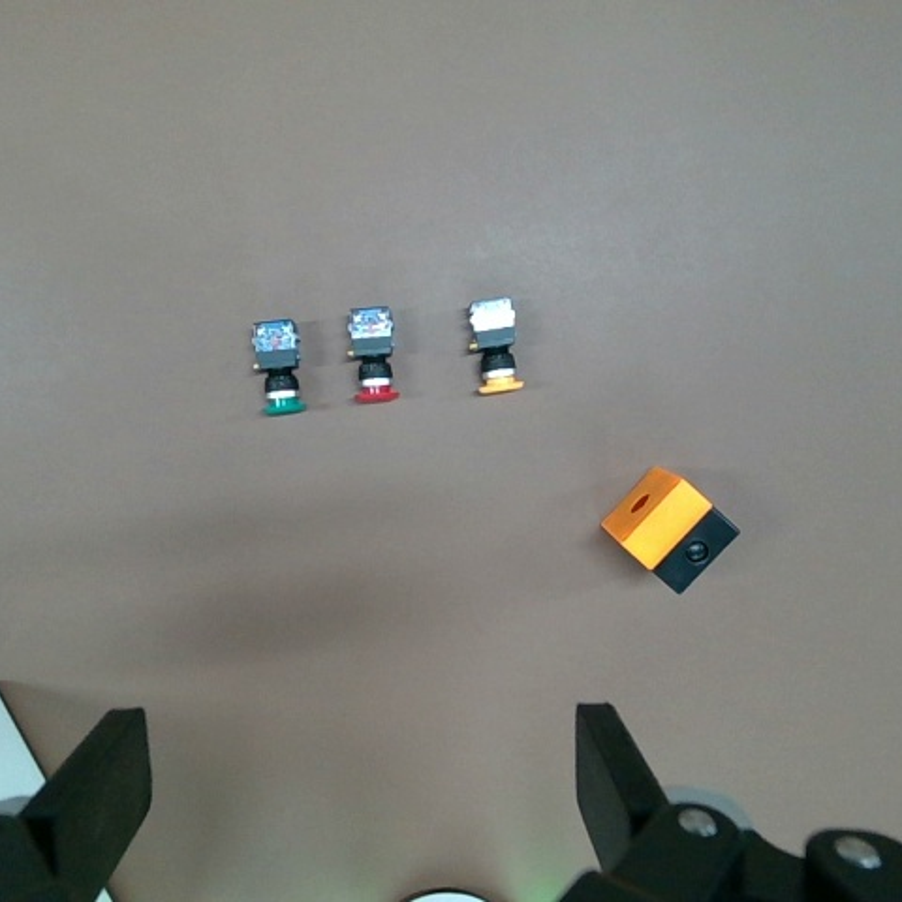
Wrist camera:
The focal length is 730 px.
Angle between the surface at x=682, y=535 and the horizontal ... 1°
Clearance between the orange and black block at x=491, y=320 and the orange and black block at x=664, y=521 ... 13 centimetres
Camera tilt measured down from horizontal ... 83°
